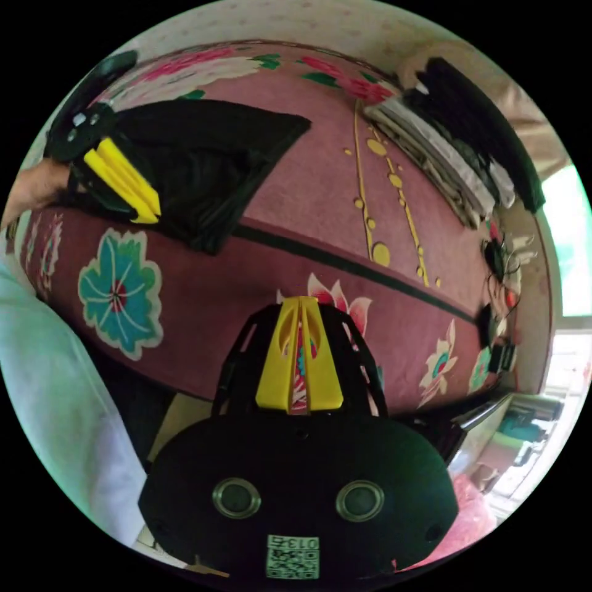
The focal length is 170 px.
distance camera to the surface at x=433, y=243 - 27.9 centimeters.
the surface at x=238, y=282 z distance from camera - 20.3 centimeters.
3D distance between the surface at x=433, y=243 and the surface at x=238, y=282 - 37.4 centimeters.
